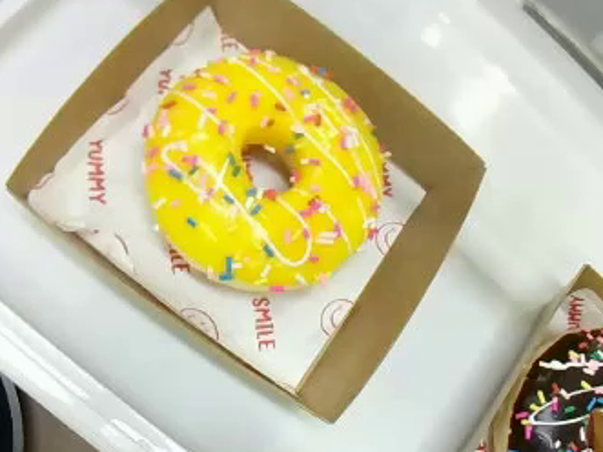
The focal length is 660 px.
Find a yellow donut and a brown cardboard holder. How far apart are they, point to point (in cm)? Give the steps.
Yellow donut: at (255, 239), depth ~ 22.7 cm
Brown cardboard holder: at (252, 11), depth ~ 26.0 cm
Difference across the image ~ 9.9 cm
Depth difference = 26.0 - 22.7 = 3.3 cm
Total distance = sqrt(difference across the image**2 + depth difference**2) = sqrt(9.9**2 + 3.3**2) = 10.4 cm
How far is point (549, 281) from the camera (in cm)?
29.7
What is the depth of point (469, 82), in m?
0.306
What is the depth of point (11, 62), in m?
0.247
